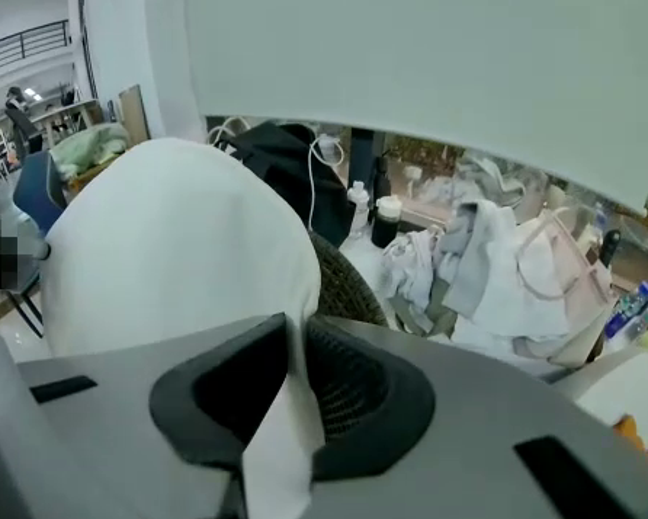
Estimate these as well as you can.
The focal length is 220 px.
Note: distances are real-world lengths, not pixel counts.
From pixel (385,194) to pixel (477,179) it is 15.5 inches.
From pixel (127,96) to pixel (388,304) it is 73.5 inches.
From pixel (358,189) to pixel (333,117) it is 9.1 inches.
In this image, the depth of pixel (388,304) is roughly 22.3 inches.
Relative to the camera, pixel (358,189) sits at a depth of 24.8 inches.
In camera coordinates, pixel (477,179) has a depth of 28.4 inches.
